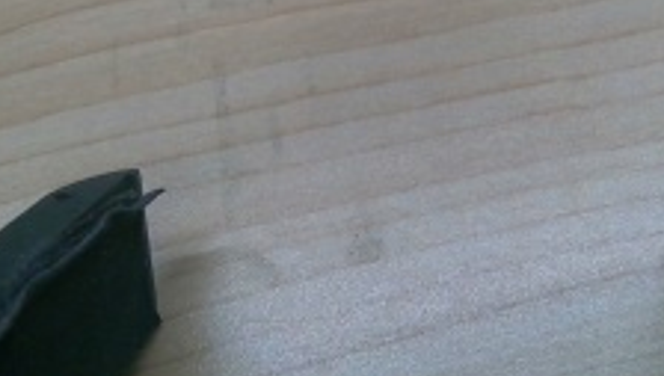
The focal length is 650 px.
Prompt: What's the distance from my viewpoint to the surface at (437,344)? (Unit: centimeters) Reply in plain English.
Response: I'd say 10.0 centimetres.

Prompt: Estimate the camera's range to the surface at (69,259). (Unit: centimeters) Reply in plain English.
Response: 7.3 centimetres or so.

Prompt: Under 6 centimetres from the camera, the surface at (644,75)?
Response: No

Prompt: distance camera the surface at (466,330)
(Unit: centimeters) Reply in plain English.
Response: It's 10.0 centimetres away.

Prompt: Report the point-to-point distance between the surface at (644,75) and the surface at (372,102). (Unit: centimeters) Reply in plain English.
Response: It's about 5.2 centimetres.

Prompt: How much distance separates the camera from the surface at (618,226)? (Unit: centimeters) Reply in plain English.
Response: Its depth is about 10.5 centimetres.

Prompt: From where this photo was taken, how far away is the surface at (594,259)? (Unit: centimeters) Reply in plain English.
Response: Depth: 10.3 centimetres.

